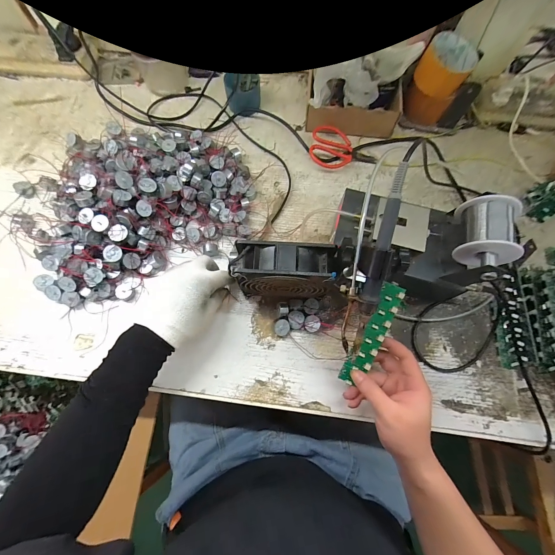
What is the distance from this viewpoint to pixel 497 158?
18.86 inches

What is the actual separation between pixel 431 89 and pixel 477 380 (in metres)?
0.46

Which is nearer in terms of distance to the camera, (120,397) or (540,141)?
(120,397)

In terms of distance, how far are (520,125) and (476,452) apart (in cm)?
89.6

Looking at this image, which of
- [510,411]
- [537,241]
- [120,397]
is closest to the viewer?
[120,397]

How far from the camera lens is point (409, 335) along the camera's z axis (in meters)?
0.39

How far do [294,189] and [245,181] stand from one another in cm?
8.7

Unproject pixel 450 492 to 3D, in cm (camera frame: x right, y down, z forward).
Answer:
(19.8, 24.6, 30.3)

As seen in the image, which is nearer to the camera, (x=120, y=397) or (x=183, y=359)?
(x=120, y=397)

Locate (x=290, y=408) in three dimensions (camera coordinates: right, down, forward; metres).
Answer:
(0.017, 0.179, 0.361)

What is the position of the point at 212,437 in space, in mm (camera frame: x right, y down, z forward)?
(-115, 279, 459)

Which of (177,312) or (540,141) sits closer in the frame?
(177,312)

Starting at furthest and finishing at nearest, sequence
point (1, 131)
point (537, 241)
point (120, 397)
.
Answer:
point (1, 131) > point (537, 241) > point (120, 397)

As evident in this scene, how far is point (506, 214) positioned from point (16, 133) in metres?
0.79

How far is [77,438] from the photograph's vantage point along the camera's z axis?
0.28m

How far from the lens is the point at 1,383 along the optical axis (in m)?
0.45

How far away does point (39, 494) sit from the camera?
10.00 inches

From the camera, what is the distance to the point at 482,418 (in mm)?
358

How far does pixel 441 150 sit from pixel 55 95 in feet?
2.44

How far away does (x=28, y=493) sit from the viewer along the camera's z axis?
248mm

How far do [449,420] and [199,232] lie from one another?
447 mm

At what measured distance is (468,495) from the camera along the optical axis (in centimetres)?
83.3

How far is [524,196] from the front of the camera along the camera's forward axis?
1.489 ft
